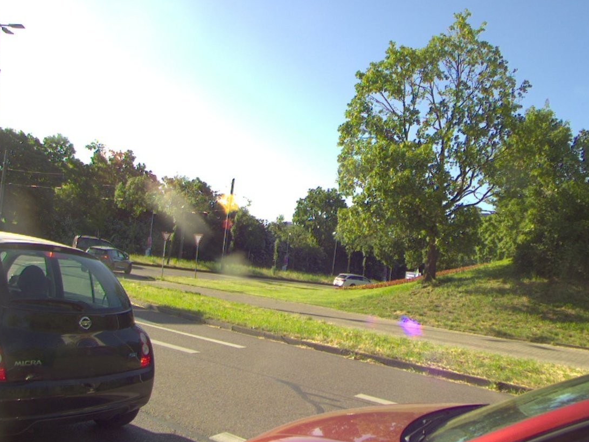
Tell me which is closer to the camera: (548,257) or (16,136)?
(548,257)

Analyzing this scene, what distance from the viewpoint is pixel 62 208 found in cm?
7250

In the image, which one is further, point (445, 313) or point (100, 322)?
point (445, 313)

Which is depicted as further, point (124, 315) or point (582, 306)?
point (582, 306)

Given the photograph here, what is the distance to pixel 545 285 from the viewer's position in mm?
20304

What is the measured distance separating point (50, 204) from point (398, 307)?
63321 mm

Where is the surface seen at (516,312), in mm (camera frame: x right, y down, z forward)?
(7742, 3073, 18277)

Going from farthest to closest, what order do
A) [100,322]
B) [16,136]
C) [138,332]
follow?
[16,136] > [138,332] > [100,322]

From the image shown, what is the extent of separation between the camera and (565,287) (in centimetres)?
1973

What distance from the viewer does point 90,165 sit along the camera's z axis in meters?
75.7

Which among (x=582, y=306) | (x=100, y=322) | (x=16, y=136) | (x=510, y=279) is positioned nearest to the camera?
(x=100, y=322)

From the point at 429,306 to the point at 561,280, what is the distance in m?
4.95

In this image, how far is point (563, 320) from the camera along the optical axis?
16.9 meters

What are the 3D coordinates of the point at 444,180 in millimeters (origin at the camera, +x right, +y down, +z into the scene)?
(5484, -1383, 19622)

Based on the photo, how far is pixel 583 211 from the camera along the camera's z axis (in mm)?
20602

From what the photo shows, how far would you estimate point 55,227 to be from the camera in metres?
70.0

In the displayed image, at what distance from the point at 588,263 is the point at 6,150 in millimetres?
64241

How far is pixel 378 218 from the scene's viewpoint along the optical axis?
66.8 ft

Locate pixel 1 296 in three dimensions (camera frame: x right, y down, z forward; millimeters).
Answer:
(-1946, 481, 3509)

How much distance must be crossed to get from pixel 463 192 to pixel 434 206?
449cm

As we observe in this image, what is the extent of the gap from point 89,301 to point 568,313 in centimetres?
1727

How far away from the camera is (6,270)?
3.68 m

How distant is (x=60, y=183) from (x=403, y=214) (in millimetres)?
56785
